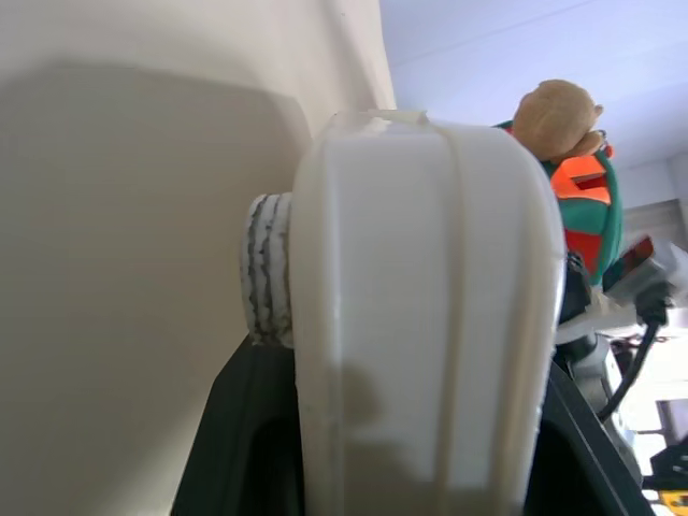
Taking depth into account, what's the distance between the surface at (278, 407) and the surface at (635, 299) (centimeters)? 26.3 centimeters
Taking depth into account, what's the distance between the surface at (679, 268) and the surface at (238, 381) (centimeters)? 30.1 centimeters
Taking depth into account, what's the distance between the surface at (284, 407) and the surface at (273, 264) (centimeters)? 2.1 centimeters
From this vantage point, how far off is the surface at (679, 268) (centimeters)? 26.3 centimeters
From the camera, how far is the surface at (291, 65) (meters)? 0.186 meters
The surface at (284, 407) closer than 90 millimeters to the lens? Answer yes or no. Yes
